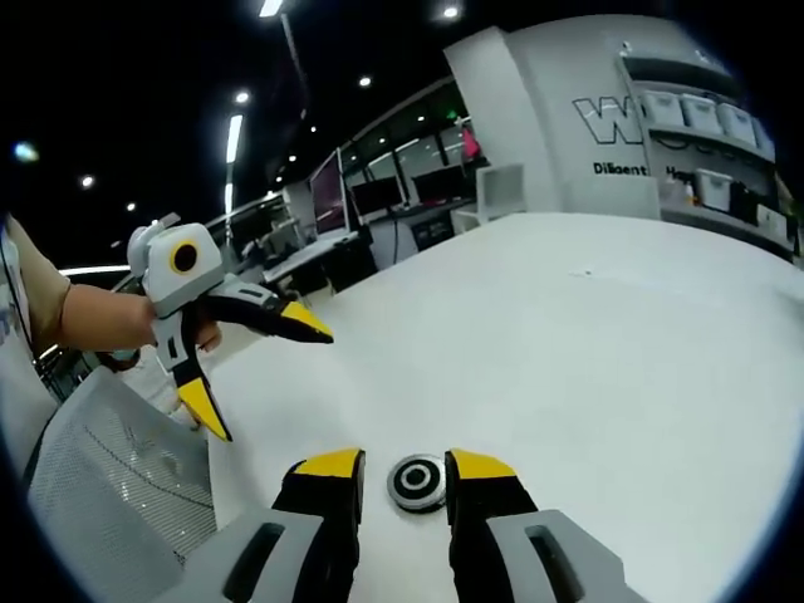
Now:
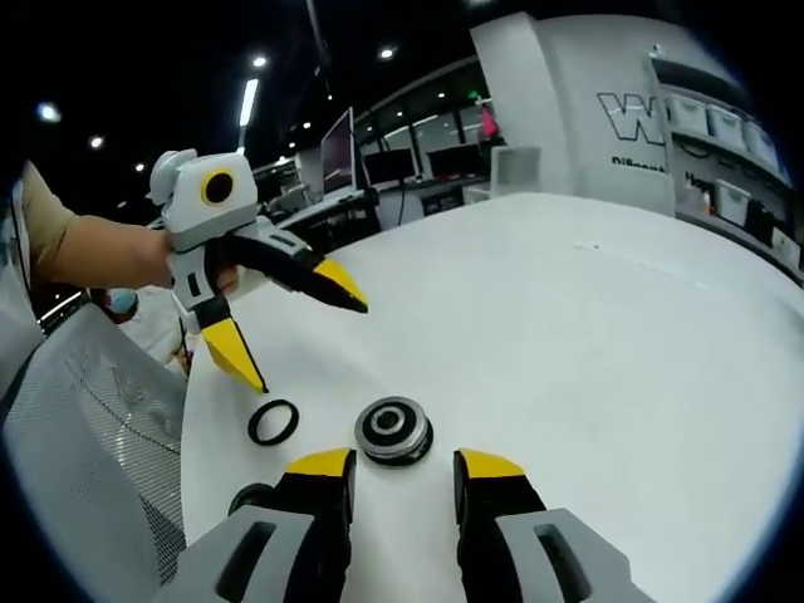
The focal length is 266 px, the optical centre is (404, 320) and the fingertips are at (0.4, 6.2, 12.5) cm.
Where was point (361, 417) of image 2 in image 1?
[392, 472]
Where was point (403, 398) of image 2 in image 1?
[425, 455]
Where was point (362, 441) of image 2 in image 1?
[392, 492]
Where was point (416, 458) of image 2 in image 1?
[439, 506]
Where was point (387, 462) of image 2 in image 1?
[415, 512]
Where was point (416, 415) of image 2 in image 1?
[438, 469]
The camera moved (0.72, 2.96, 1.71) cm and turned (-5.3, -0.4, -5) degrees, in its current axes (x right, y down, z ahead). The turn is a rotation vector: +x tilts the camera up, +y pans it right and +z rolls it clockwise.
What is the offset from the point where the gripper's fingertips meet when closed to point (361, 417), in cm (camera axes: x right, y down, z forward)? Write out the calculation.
Same point in image 1: (392, 472)
Lens distortion: too large to triangulate
Depth ≈ 14.9 cm
Right of the camera ≈ -2.6 cm
Down from the camera ≈ 5.7 cm
Offset = (right, down, depth) - fingertips = (-2.6, 5.7, 14.9) - (0.4, 6.2, 12.5) = (-3.0, -0.5, 2.4) cm
Between the fingers? no
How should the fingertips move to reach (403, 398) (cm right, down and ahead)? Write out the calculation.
Same point in image 1: (425, 455)
Lens distortion: too large to triangulate
Depth ≈ 15.4 cm
Right of the camera = (x - centre x) × depth / focal length = (403 - 404) × 15.4 / 266 = -0.1 cm
Down from the camera = (y - centre y) × depth / focal length = (398 - 320) × 15.4 / 266 = 4.5 cm
Offset = (right, down, depth) - fingertips = (-0.1, 4.5, 15.4) - (0.4, 6.2, 12.5) = (-0.5, -1.7, 2.9) cm
Between the fingers? no
